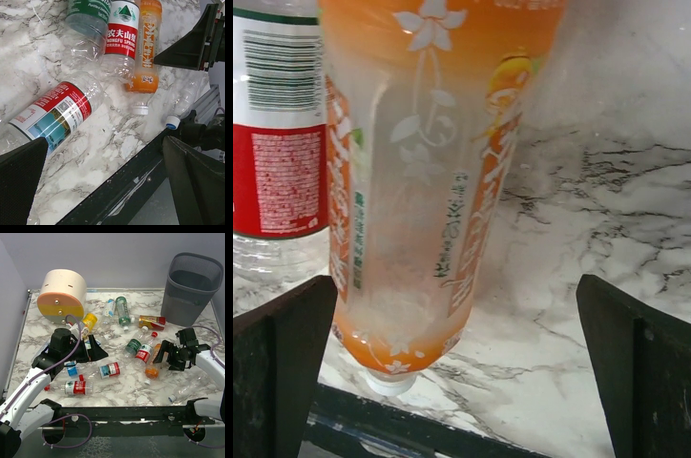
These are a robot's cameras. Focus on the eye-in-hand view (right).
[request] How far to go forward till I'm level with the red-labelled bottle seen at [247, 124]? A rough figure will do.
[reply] About 3 centimeters, forward only.
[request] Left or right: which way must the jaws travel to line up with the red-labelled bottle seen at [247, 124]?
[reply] Hmm, left.
